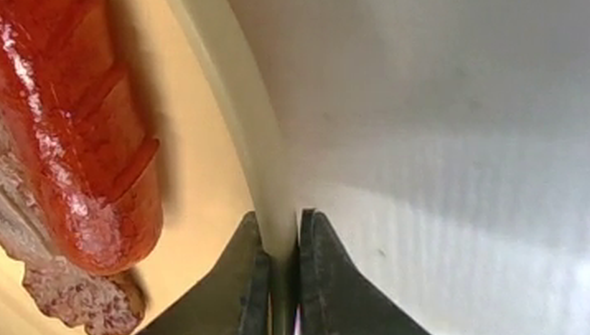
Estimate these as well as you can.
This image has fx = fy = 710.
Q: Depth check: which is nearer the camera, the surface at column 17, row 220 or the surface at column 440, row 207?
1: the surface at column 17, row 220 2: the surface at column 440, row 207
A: 2: the surface at column 440, row 207
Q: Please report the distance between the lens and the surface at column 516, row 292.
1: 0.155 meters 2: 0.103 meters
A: 1: 0.155 meters
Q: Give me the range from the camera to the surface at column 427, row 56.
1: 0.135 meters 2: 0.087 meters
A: 1: 0.135 meters
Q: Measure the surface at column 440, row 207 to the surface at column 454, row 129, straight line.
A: 0.020 meters
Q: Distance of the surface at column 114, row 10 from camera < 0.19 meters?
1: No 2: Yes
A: 2: Yes
